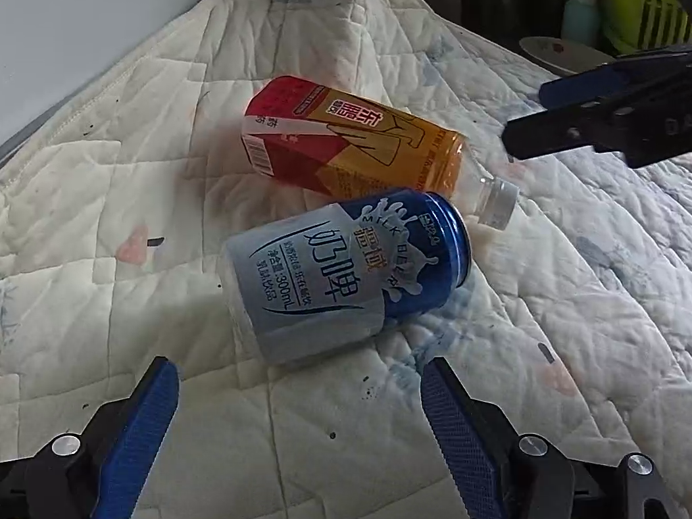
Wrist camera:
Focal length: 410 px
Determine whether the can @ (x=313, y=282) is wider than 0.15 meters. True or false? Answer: False.
